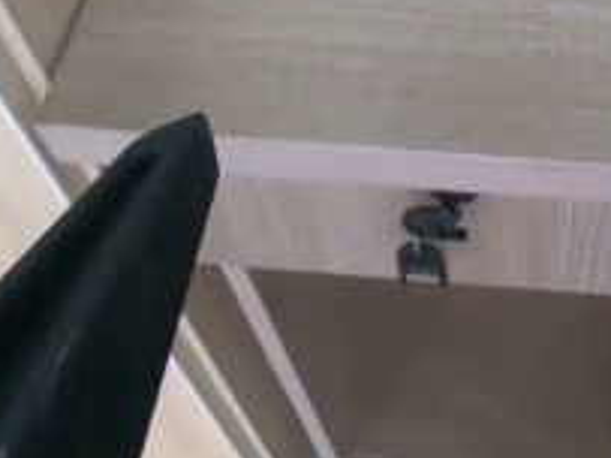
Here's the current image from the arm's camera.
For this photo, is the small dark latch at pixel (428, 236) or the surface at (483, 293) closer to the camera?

small dark latch at pixel (428, 236)

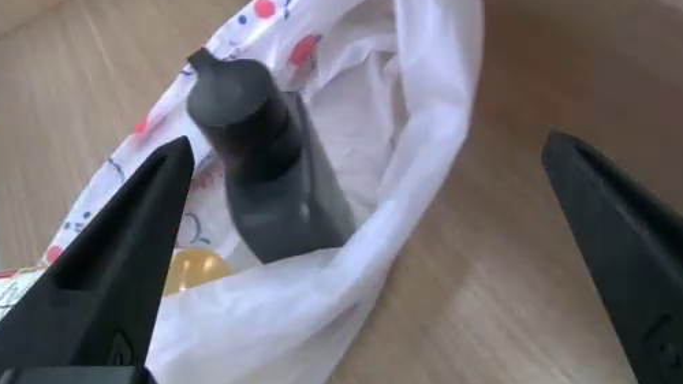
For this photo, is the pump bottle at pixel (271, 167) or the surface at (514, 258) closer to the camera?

pump bottle at pixel (271, 167)

